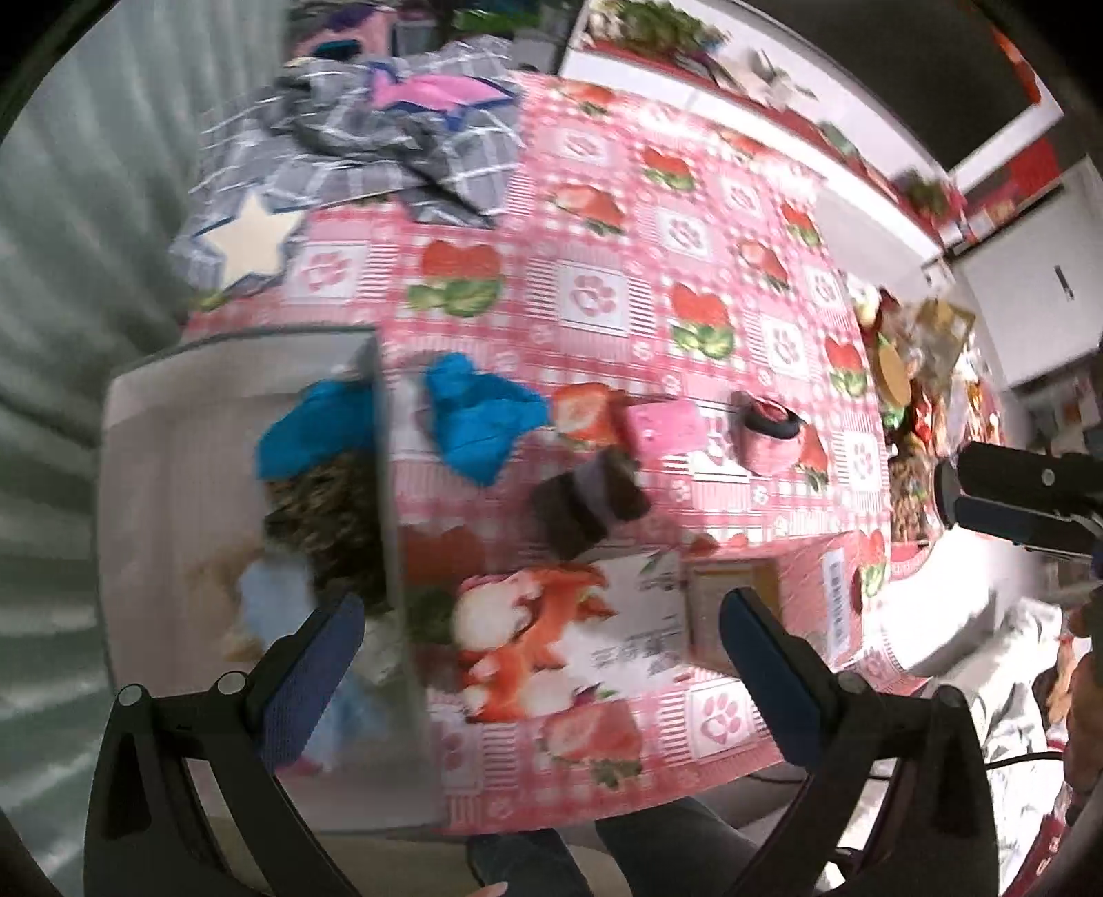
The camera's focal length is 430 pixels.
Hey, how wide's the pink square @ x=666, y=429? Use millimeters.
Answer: I'd say 44mm.
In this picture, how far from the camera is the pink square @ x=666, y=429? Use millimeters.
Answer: It's about 331mm away.
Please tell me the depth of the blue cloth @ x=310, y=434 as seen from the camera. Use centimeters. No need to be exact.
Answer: Roughly 24cm from the viewpoint.
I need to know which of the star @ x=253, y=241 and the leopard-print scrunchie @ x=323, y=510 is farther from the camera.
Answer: The star, by depth.
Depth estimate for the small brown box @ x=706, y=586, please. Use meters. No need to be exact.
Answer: About 0.24m.
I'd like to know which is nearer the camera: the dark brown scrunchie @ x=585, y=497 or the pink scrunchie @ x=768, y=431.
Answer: The dark brown scrunchie, I think.
